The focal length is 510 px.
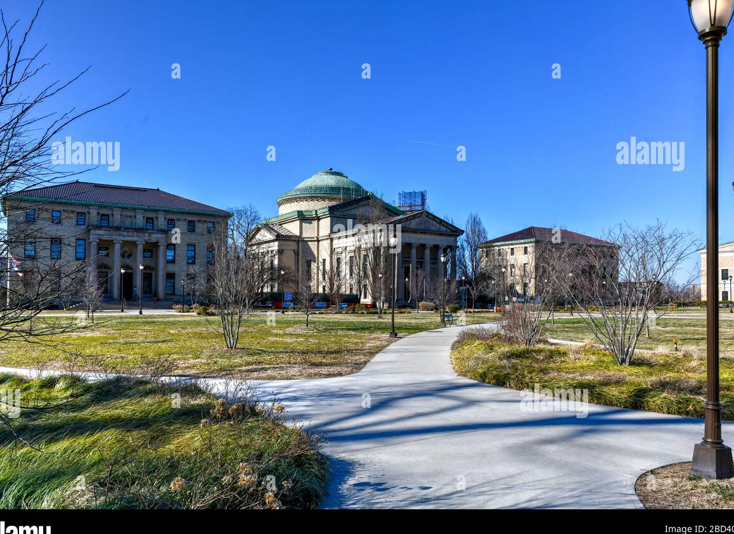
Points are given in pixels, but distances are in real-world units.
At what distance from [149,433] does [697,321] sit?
1721 inches

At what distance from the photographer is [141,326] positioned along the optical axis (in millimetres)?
28474

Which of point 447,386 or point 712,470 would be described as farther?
point 447,386

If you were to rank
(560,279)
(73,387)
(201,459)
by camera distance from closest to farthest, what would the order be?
1. (201,459)
2. (73,387)
3. (560,279)

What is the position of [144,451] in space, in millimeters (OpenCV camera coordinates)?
(-2344, 1940, 5386)

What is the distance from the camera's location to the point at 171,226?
2849 inches

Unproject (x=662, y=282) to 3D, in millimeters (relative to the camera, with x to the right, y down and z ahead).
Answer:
(8418, 433, 14603)

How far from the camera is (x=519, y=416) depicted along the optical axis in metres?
7.99

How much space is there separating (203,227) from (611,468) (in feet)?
244

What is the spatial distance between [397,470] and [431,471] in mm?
368

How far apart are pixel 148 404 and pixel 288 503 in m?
3.90

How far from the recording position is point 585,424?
7.54m

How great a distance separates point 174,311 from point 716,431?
5255 centimetres

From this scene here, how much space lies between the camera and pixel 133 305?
205 feet

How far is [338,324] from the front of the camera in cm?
3379

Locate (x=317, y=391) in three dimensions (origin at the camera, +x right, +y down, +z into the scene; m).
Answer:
(-0.98, 2.46, 10.08)

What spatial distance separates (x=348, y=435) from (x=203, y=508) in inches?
114

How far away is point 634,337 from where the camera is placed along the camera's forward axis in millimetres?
13129

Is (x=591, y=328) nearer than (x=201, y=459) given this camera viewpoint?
No

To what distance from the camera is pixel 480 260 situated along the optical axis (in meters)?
77.7

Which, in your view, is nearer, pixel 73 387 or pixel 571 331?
pixel 73 387

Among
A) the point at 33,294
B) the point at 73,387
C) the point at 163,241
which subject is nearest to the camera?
the point at 33,294

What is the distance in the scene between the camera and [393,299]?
23972mm
